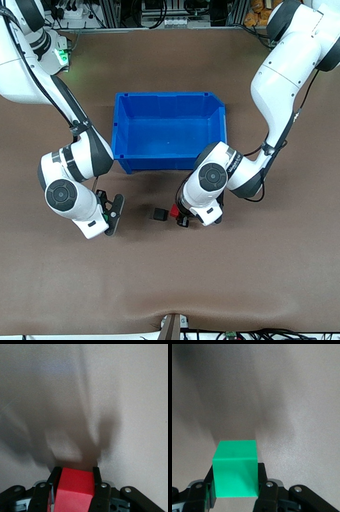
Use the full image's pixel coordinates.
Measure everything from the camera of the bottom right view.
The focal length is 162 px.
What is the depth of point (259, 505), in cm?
8.8
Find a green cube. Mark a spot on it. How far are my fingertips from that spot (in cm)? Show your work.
Where the fingertips would meet: at (238, 471), depth: about 16.4 cm
Green cube: at (235, 473), depth: about 12.4 cm
Ahead = object depth - fingertip depth = 12.4 - 16.4 = -4.0 cm
Right of the fingertips: about 0.1 cm
Down from the fingertips: about -1.3 cm
Distance = sqrt(ahead^2 + right^2 + down^2) = sqrt((-4.0)^2 + 0.1^2 + (-1.3)^2) = 4.2 cm
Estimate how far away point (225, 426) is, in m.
0.194
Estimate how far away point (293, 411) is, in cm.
18.4
